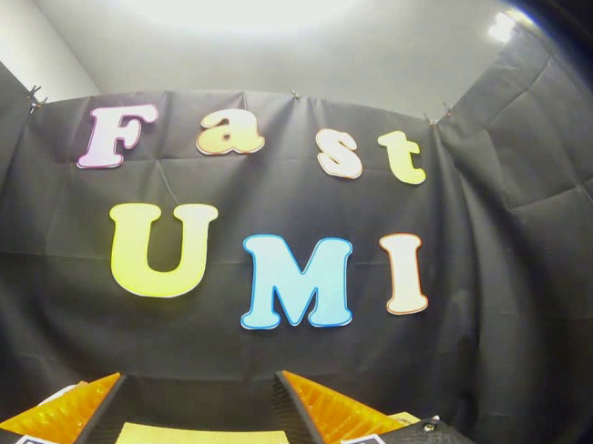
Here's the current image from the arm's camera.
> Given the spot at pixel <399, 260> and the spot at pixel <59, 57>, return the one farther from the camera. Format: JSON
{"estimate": "spot at pixel <59, 57>"}
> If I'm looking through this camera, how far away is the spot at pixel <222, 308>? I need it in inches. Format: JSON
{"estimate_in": 28.8}
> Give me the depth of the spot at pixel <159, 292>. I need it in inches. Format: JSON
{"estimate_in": 27.1}
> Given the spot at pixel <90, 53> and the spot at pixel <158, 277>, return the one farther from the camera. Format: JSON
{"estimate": "spot at pixel <90, 53>"}
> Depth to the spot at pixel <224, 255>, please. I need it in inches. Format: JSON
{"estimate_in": 31.0}
